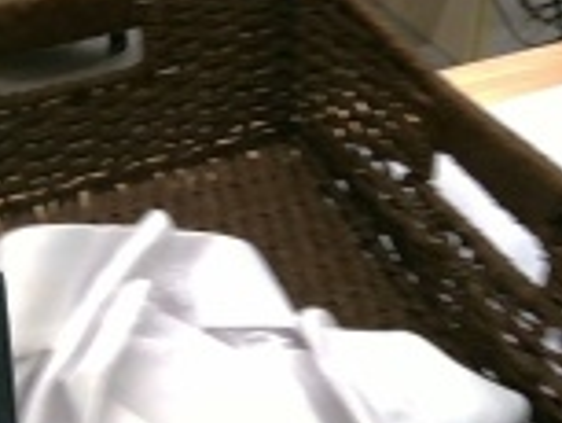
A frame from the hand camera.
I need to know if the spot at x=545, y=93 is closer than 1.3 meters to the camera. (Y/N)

Y.

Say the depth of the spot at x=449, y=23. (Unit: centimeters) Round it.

187 centimeters.

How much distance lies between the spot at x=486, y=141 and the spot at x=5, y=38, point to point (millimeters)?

roughly 226 millimeters

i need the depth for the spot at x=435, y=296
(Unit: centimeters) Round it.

Around 35 centimeters.

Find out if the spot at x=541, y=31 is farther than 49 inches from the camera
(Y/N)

Y.

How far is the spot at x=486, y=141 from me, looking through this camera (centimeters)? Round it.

Maybe 30 centimeters.

